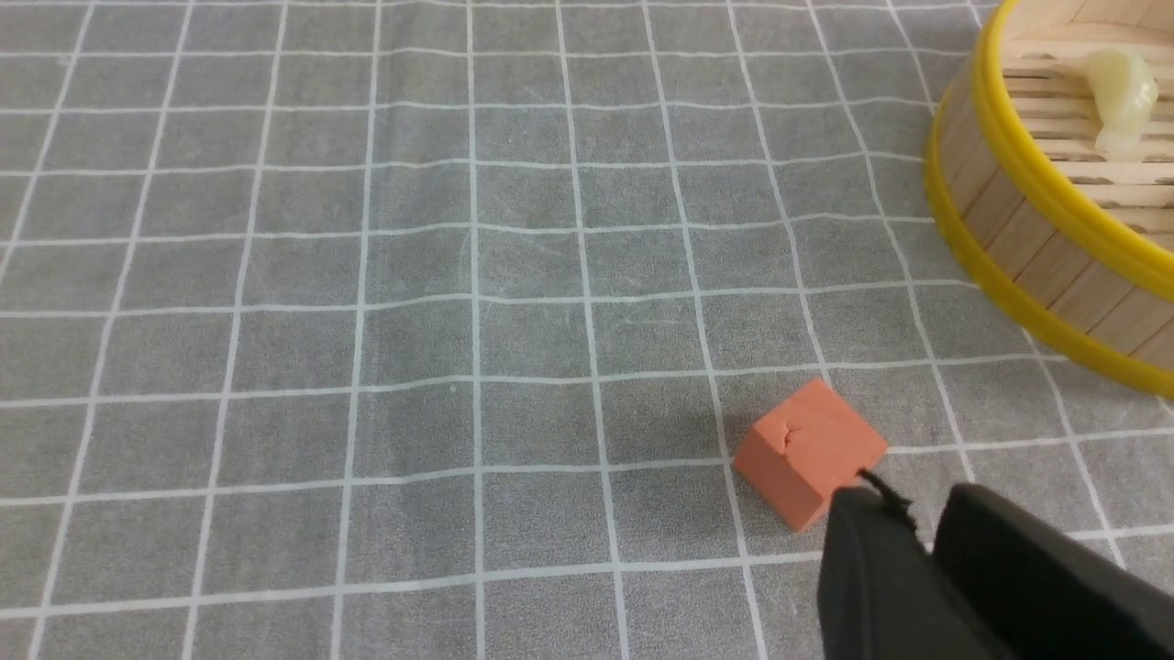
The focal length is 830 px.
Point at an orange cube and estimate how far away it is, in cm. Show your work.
Location: (806, 450)
Edge pixels: (761, 496), (851, 409)
Span in pixels = sqrt((851 - 761)**2 + (496 - 409)**2) = 125 px
Actual span ~ 4.6 cm
Depth = focal length * actual span / span in pixels = 830 * 4.6 / 125 = 30.5 cm
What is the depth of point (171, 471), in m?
0.298
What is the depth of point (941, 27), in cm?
47.3
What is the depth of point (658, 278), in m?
0.362
